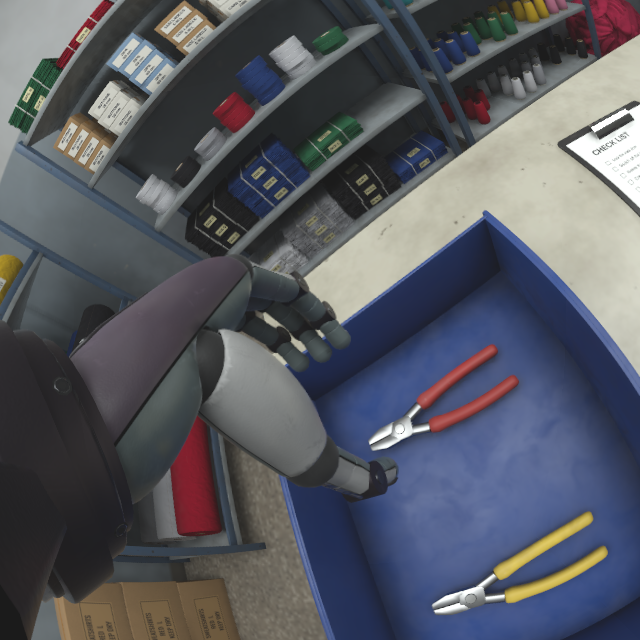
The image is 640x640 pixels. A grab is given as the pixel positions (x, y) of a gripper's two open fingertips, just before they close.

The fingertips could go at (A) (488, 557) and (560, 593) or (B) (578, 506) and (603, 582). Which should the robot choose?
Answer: A

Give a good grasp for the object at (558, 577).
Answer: [[504, 547], [527, 604]]

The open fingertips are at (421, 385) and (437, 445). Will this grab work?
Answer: Yes

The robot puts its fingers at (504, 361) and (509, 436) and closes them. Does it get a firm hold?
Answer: No

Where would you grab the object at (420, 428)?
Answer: [[425, 382], [454, 437]]

